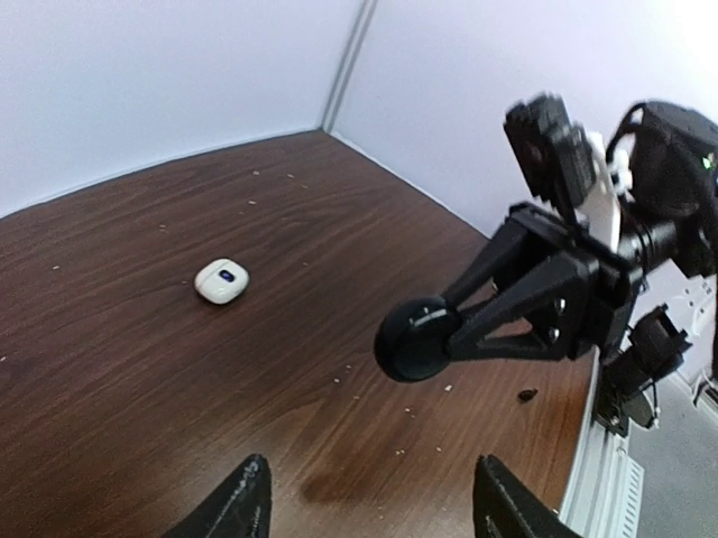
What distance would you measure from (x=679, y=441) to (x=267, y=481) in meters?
0.685

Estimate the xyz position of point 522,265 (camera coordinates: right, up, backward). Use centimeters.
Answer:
(9.0, 0.9, -21.0)

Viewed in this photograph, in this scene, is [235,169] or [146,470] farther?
[235,169]

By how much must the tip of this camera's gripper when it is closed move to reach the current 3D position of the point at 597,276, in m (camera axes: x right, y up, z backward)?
(0.118, 0.055, -0.079)

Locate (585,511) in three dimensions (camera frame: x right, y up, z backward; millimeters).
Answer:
(239, -256, -317)

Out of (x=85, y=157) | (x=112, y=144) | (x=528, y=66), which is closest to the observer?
(x=85, y=157)

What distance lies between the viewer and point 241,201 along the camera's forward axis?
19.93 inches

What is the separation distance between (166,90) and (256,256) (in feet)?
1.001

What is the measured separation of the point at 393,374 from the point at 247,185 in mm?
448

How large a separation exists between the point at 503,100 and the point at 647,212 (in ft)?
1.665

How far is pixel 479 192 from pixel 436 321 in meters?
0.599

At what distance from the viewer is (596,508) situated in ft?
1.054

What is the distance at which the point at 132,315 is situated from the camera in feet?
1.043

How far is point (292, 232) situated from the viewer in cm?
49.3

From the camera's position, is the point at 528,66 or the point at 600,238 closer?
the point at 600,238

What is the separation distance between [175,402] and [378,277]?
0.292 meters

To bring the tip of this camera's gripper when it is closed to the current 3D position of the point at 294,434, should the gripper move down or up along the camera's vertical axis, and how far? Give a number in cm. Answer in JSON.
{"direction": "down", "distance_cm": 7.8}

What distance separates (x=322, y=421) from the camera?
0.317 meters

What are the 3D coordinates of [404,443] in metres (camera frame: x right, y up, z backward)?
(0.033, -0.150, -0.326)

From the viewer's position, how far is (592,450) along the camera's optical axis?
1.263ft

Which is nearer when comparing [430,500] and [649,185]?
[649,185]

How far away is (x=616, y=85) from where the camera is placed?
0.486 metres

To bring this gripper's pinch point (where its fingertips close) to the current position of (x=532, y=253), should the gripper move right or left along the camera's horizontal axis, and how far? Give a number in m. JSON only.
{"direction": "right", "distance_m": 0.095}

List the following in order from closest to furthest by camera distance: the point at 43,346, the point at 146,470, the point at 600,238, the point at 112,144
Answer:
the point at 600,238 → the point at 146,470 → the point at 43,346 → the point at 112,144

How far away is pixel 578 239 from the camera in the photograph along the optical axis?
7.36 inches

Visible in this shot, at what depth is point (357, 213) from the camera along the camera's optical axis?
0.582 metres

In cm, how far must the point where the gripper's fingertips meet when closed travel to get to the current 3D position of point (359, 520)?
21.7
